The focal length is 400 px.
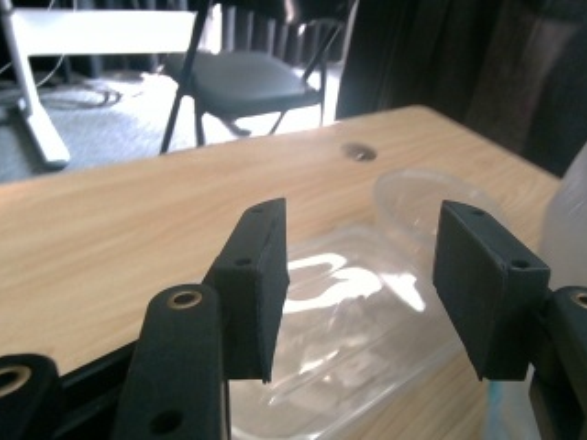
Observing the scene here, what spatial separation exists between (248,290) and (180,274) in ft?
0.857

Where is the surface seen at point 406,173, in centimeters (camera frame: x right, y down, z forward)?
(10.7, -4.4, 36.9)

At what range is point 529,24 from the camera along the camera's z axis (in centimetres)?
120.9

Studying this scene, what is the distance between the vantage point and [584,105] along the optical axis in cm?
113.2

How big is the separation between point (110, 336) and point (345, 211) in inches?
9.65

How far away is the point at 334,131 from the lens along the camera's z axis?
57.0 cm

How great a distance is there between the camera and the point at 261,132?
1.732 m

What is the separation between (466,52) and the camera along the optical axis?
1407mm

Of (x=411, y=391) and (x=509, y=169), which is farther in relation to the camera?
(x=509, y=169)

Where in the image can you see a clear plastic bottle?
[351,310]

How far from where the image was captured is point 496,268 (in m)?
0.074

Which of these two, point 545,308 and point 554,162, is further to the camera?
point 554,162

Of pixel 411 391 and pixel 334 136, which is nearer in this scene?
pixel 411 391

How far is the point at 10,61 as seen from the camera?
1.628 metres

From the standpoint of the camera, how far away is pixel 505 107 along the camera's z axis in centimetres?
133.9

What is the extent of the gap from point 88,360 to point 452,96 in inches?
61.47

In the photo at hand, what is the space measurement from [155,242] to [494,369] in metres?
0.312

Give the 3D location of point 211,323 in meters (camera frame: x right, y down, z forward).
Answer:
(-0.013, 0.017, 0.065)
